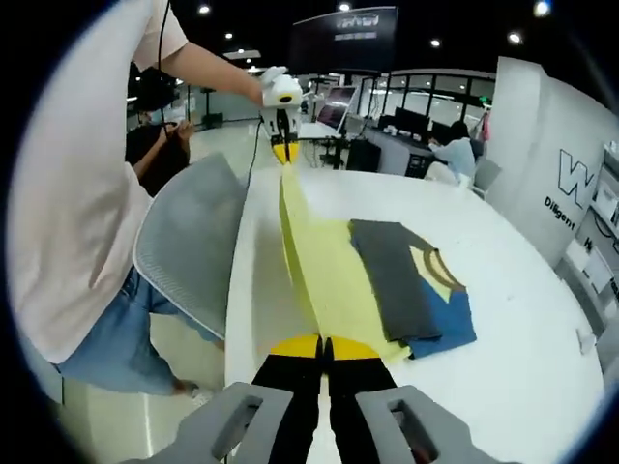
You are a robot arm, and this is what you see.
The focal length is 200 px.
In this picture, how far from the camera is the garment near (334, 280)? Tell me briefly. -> Maybe 331 millimeters.
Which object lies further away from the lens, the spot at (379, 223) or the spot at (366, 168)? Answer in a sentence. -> That's the spot at (366, 168).
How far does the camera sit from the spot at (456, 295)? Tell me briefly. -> Looks like 337 millimeters.
